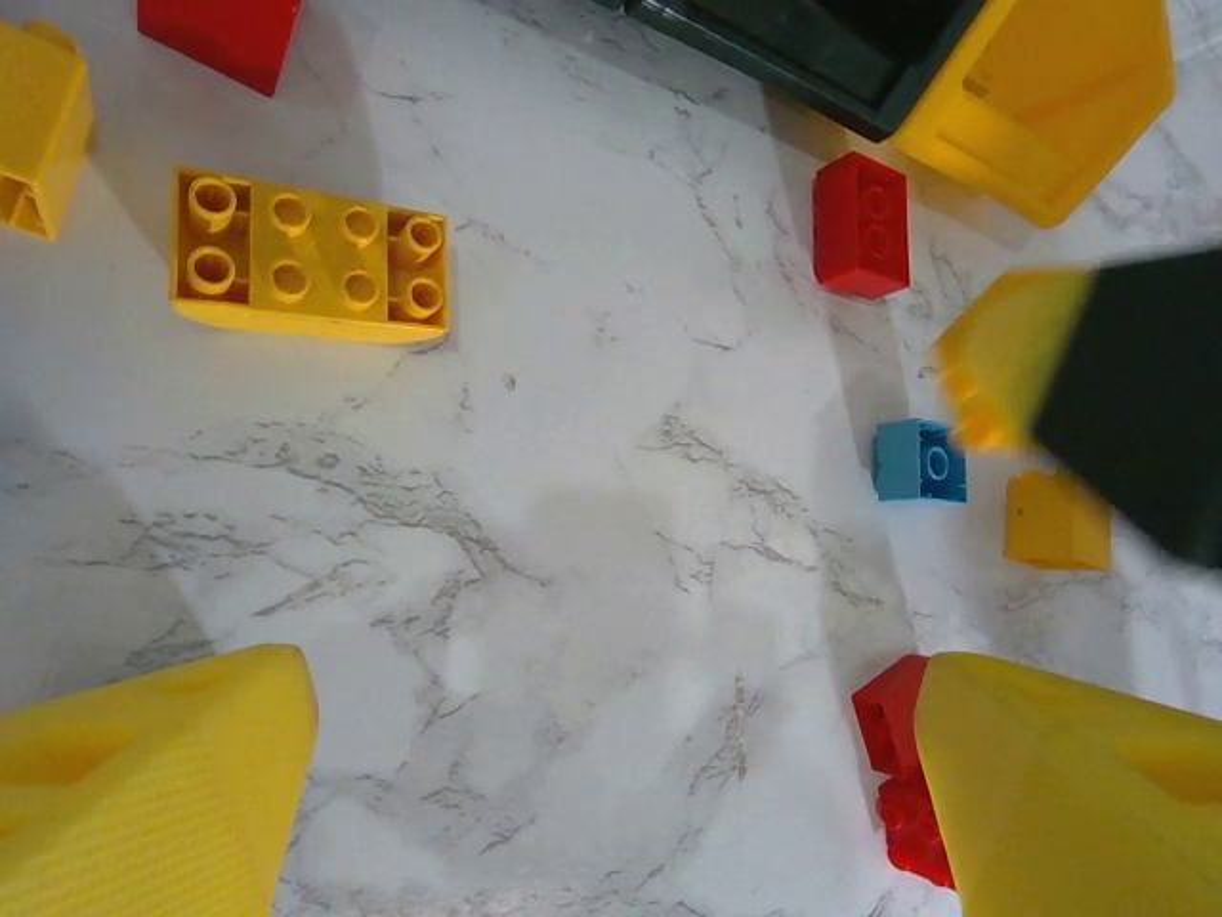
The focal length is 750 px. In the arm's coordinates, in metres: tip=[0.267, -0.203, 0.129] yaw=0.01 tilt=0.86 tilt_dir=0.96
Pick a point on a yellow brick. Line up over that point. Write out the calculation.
Yellow brick: at (281, 258)
Where the gripper would land: (363, 623)
Gap right in the picture ≈ -0.030 m
Gap up in the picture ≈ 0.085 m
Picture right, in the arm's axes = (cos(yaw), sin(yaw)) = (cos(0.01), sin(0.01)) = (1.000, 0.010)
Picture up, in the arm's axes = (-sin(yaw), cos(yaw)) = (-0.010, 1.000)
Move = gap right × picture right + gap up × picture up = -0.030 × (1.000, 0.010) + 0.085 × (-0.010, 1.000) = (-0.031, 0.085) m
Target = tip + move = (0.267, -0.203) + (-0.031, 0.085) = (0.236, -0.118) m
Distance to move = √((-0.031)² + 0.085²) = 0.090 m
Lined up already (within 0.02 m)? 0.090 ≥ 0.02, so no
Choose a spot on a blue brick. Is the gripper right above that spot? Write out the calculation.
Blue brick: at (919, 463)
Where the gripper would land: (363, 623)
Gap right in the picture ≈ 0.198 m
Gap up in the picture ≈ 0.055 m
Picture right, in the arm's axes = (cos(yaw), sin(yaw)) = (cos(0.01), sin(0.01)) = (1.000, 0.010)
Picture up, in the arm's axes = (-sin(yaw), cos(yaw)) = (-0.010, 1.000)
Move = gap right × picture right + gap up × picture up = 0.198 × (1.000, 0.010) + 0.055 × (-0.010, 1.000) = (0.197, 0.057) m
Target = tip + move = (0.267, -0.203) + (0.197, 0.057) = (0.464, -0.146) m
Distance to move = √(0.197² + 0.057²) = 0.205 m
Lined up (within 0.02 m)? 0.205 ≥ 0.02, so no
